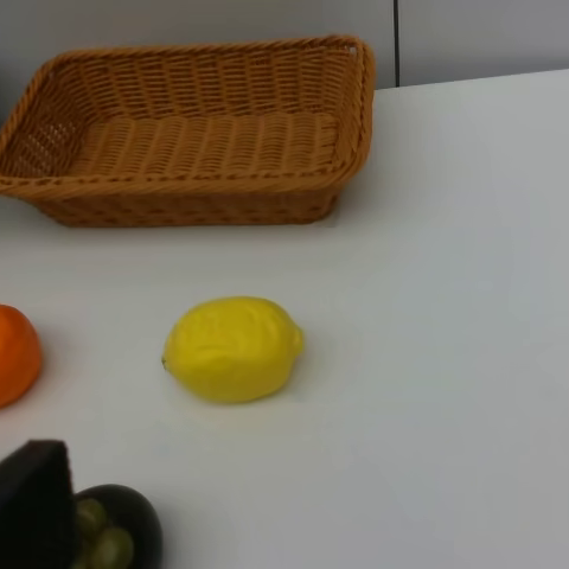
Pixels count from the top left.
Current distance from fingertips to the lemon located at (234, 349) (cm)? The lemon located at (234, 349) is 30 cm away.
